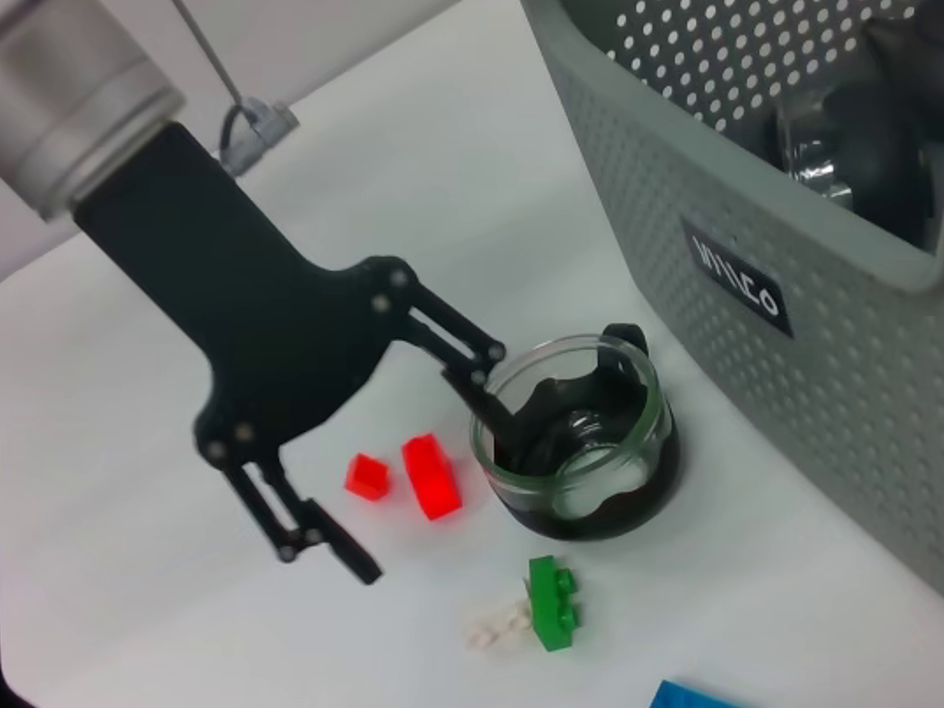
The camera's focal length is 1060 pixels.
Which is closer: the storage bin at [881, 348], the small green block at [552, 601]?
the storage bin
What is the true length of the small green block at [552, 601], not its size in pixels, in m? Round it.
0.03 m
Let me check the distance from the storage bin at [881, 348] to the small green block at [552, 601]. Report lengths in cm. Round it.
16 cm
